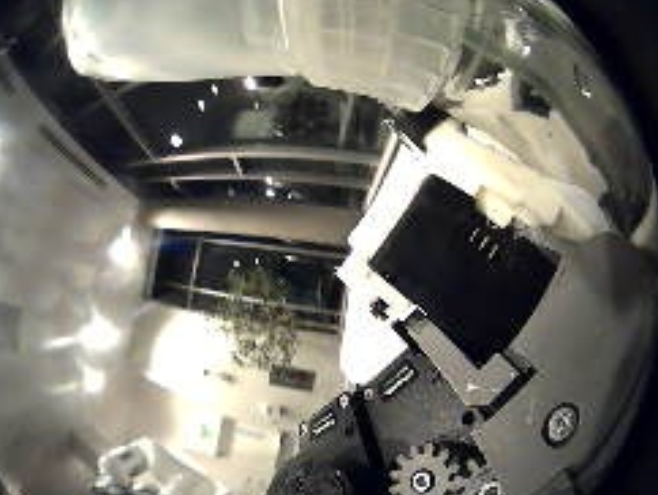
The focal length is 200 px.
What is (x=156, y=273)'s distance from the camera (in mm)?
3663

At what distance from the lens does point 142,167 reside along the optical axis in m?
2.810

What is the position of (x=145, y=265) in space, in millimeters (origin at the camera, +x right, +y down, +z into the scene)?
(-4116, 322, 3501)

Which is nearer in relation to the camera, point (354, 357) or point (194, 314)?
point (354, 357)

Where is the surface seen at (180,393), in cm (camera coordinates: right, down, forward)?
(-260.8, 268.4, 256.2)

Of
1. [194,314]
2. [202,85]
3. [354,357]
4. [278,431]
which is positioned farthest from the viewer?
[194,314]

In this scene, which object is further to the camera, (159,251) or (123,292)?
(159,251)

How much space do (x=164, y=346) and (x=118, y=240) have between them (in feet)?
7.891

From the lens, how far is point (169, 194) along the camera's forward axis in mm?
3687

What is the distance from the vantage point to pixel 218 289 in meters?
3.907

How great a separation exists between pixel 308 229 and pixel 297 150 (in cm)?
109.6

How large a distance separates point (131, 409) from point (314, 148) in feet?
19.680

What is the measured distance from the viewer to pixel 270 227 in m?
3.016

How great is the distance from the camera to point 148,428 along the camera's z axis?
6.829 feet

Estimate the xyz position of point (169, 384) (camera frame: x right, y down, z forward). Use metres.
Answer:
(-2.881, 2.589, 2.586)

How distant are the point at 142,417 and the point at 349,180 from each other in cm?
598.9

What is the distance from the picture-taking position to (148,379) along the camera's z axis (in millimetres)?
2617

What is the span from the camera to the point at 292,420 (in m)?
2.688

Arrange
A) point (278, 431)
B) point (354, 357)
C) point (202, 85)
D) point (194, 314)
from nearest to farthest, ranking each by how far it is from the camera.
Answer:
point (354, 357) < point (202, 85) < point (278, 431) < point (194, 314)

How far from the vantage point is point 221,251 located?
4.289m

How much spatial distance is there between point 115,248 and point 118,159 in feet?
5.922

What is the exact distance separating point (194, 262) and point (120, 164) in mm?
2631

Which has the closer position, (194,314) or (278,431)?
(278,431)
